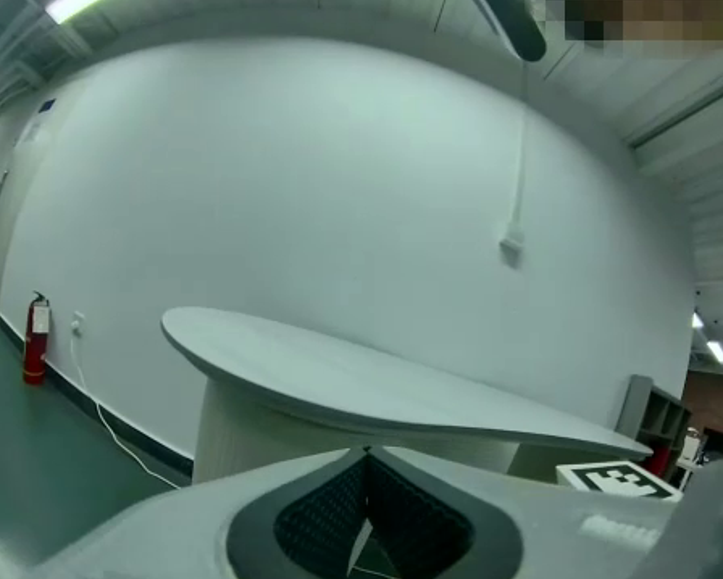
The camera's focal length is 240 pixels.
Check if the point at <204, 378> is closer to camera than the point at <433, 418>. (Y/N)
N.
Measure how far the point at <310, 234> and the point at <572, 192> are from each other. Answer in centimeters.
About 125.6 centimetres apart.
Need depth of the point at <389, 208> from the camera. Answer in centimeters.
Roughly 89.4 centimetres from the viewpoint.
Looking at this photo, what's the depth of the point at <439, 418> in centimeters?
The camera is 22.8 centimetres from the point at <439, 418>.
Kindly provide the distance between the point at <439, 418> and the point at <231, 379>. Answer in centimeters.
Close to 20.9 centimetres.
